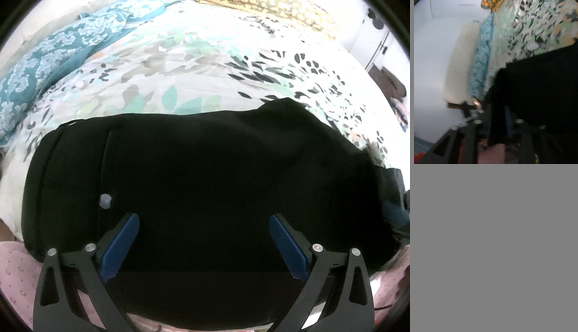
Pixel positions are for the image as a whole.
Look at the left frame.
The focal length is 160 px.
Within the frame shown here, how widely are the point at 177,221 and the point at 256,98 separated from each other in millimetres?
209

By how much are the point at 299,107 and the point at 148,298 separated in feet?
0.786

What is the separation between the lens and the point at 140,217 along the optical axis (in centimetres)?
10.3

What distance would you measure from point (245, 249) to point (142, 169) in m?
0.096

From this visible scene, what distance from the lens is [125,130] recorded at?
120 mm

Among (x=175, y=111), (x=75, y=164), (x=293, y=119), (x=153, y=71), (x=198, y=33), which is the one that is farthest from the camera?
(x=198, y=33)

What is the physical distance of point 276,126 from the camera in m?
0.150

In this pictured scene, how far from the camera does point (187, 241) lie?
0.100 m

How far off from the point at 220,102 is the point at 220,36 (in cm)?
30.1

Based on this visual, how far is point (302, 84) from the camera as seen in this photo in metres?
0.260

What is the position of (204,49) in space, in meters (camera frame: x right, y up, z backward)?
(0.004, 0.274, -0.286)

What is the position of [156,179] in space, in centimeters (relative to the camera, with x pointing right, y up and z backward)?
(-3.4, -0.8, -11.2)

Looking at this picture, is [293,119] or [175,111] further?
[175,111]

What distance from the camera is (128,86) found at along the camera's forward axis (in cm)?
22.2

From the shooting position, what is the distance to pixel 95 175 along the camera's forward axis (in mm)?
107

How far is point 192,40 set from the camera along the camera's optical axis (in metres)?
0.304

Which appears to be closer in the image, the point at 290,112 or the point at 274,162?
the point at 274,162

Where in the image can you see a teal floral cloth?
(45,64)

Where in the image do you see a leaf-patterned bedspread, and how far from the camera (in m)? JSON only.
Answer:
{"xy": [180, 77], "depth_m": 0.233}
